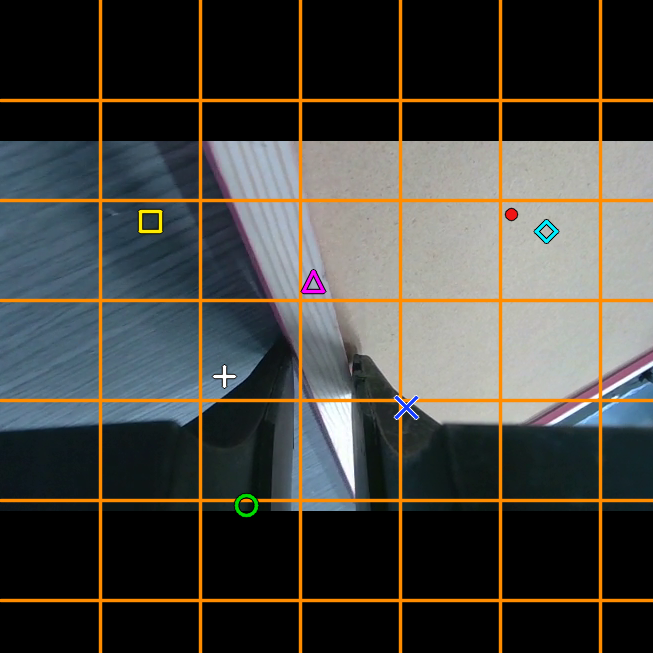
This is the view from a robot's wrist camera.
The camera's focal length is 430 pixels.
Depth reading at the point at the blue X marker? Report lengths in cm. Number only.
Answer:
9.3
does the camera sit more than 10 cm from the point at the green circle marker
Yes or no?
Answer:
No
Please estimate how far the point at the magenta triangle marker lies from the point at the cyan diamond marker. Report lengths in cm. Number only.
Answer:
10.1
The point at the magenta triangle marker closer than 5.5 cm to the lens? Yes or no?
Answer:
No
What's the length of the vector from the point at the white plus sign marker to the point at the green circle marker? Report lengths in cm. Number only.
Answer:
8.4
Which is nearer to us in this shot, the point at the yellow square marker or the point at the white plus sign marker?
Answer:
point at the yellow square marker
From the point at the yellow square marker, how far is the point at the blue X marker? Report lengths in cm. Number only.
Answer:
7.0
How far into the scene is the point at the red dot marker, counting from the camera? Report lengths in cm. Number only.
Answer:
14.9
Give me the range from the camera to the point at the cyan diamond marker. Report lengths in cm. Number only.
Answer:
16.5
